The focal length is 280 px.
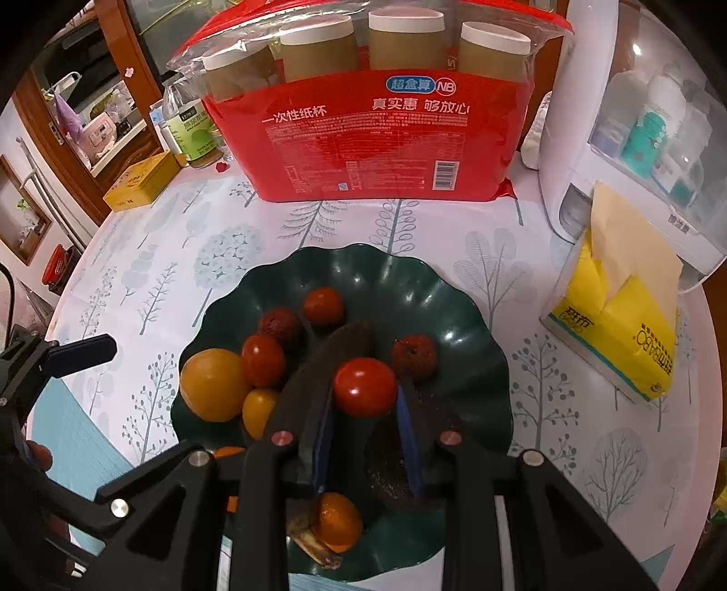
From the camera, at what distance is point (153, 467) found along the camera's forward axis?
0.216 feet

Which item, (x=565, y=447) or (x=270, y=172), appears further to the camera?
(x=270, y=172)

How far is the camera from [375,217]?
0.26 meters

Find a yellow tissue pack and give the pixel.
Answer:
[623,328]

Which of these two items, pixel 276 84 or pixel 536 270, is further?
pixel 536 270

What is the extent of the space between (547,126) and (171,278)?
45.2 centimetres

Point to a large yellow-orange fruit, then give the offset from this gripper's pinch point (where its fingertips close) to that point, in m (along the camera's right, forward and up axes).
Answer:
(215, 384), offset (-0.095, 0.022, -0.008)

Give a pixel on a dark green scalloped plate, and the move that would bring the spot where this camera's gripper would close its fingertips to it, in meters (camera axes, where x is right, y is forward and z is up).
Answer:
(459, 300), offset (0.064, 0.054, 0.045)

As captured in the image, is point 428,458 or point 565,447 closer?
point 428,458

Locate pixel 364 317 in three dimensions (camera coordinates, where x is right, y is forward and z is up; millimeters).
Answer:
(0, 206, -3)

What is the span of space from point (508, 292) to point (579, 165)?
0.13 metres

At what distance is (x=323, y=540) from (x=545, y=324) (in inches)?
8.53

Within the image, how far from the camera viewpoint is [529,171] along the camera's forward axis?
28.3 centimetres

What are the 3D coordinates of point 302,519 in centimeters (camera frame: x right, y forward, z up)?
(-3.1, 10.7, -10.2)

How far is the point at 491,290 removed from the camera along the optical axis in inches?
8.41

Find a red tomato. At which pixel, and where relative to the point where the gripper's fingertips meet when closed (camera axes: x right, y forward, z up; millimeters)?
(365, 388), offset (-1, -20, 6)

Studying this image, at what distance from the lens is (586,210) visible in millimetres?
178

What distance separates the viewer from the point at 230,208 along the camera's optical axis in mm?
299

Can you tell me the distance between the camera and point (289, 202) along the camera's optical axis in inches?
11.31

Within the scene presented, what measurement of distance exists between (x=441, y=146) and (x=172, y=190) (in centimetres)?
42.7

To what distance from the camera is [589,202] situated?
0.17m

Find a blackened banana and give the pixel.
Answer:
(314, 382)
